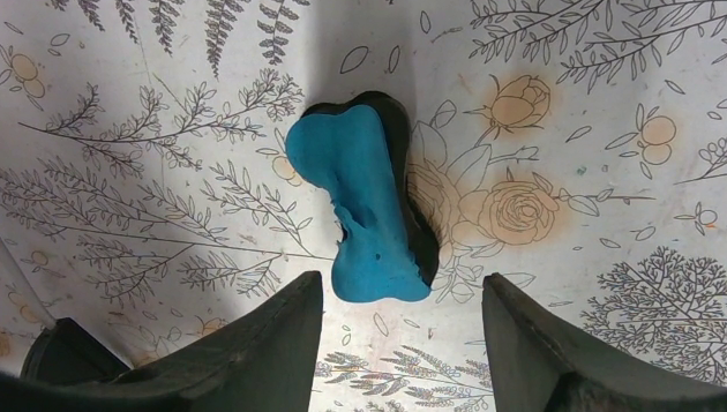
Between point x=464, y=87 and point x=162, y=134, which is at greater depth?
a: point x=162, y=134
b: point x=464, y=87
=> a
Between point x=447, y=361 and point x=698, y=88, which is at greater depth?
a: point x=447, y=361
b: point x=698, y=88
=> a
Between point x=142, y=381 and point x=172, y=270, which is at greater depth?
a: point x=142, y=381
b: point x=172, y=270
=> b
What depth would a depth sensor at the camera report for point x=570, y=221?
a: 0.172 metres
b: 0.644 metres
c: 0.415 metres
d: 0.267 metres
=> a
How far apart, point to point, are point x=162, y=134 and point x=698, y=88?
a: 0.127 metres
b: 0.269 metres
c: 0.185 metres
=> c
Distance from point x=172, y=270 to point x=570, y=221?
a: 0.170 metres
b: 0.058 metres
c: 0.292 metres
d: 0.099 metres
=> a
